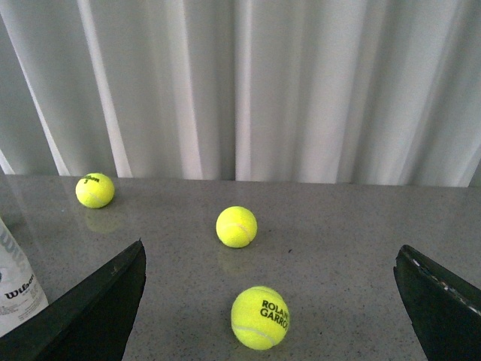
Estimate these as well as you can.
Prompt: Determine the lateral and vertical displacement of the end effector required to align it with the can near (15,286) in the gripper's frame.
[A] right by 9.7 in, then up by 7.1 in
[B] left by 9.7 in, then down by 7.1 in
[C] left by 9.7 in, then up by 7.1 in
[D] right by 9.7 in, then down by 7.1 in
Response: [B]

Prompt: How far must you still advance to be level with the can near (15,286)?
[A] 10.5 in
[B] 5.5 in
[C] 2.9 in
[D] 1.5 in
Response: [B]

